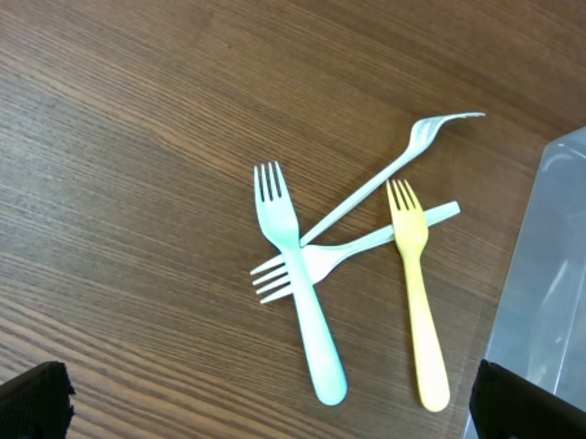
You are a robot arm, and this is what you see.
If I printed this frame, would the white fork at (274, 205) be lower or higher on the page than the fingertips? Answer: Higher.
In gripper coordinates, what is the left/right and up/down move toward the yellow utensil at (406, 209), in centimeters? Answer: right 9.3 and down 4.1
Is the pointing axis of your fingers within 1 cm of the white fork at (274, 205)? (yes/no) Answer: No.
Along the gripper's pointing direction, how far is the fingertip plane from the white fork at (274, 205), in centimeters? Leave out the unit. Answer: 18.1
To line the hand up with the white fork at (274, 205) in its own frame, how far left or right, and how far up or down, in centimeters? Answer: right 0.1 and down 3.1
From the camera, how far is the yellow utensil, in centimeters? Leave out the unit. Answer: 29.1
